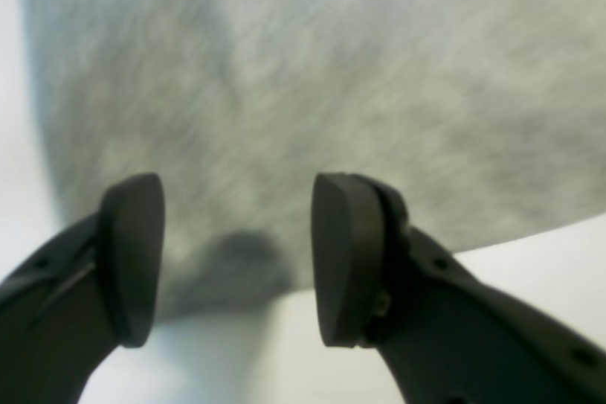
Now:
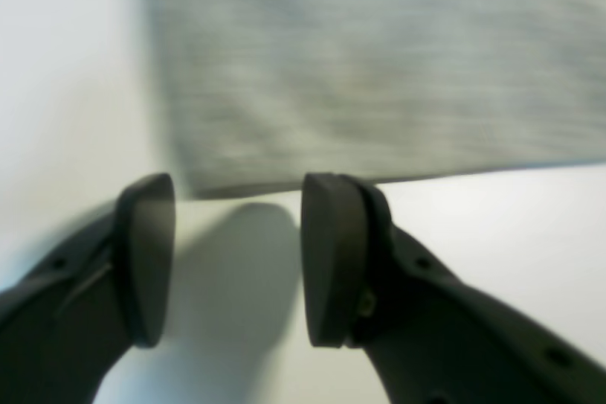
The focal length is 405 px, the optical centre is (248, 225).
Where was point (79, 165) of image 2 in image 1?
out of view
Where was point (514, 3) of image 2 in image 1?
[381, 106]
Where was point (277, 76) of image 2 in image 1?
hidden
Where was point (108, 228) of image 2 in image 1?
on the gripper
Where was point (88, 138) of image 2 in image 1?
out of view
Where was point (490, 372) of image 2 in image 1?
on the gripper
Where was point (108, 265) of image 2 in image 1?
on the gripper
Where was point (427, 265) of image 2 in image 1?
on the gripper
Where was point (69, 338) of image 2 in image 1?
on the gripper
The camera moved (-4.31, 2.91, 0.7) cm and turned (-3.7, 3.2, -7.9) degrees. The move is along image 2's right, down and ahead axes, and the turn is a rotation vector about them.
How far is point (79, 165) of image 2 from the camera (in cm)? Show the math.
Match in image 1: out of view, so can't triangulate
Depth by eye: about 11.2 cm
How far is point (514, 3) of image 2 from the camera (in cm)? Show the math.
Match in image 1: (381, 106)
Lens distortion: small
Corrected for the turn = (381, 106) rotated by (3.7, -3.2, 7.9) degrees = (376, 98)
Shift in x = 376 - 514 = -138 px
Pixels from centre = 376 - 248 = 128 px
Depth = (focal length * move right - pixels from centre * move ahead) / shift = (405 * (-4.31) - 128 * 0.7) / (-138) = (-1745.55 - 89.6) / (-138) = -1835.15 / (-138) = 13.3 cm
